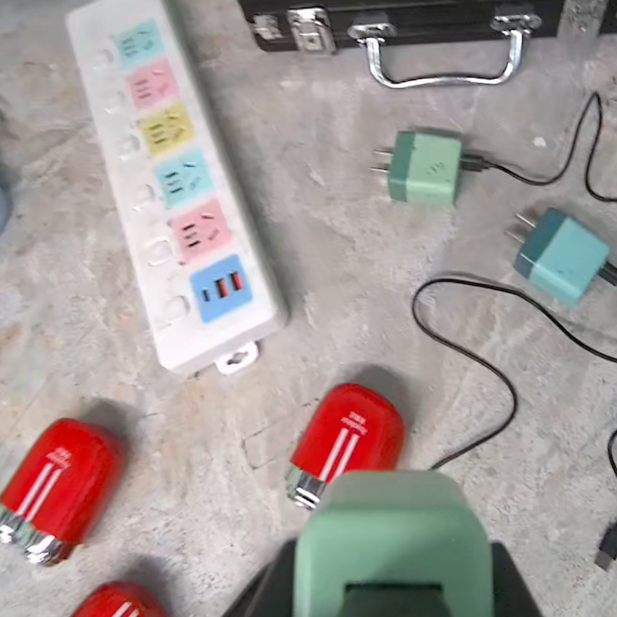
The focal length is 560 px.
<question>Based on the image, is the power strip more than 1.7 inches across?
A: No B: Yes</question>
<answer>B</answer>
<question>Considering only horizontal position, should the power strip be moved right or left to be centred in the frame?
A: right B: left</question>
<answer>A</answer>
